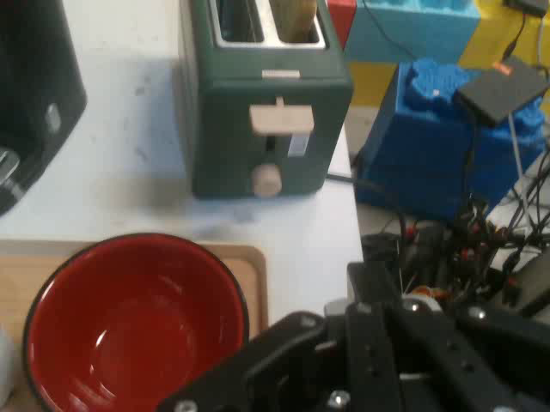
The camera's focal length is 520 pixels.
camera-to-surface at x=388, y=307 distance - 14.0 centimetres
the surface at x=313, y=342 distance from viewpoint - 13.0 centimetres
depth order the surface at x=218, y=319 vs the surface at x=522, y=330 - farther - The surface at x=218, y=319
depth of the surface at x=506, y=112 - 94.4 centimetres
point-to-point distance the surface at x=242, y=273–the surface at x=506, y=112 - 68.5 centimetres
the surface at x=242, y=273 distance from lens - 47.8 centimetres
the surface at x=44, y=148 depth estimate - 49.8 centimetres
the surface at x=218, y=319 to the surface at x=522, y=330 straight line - 31.7 centimetres
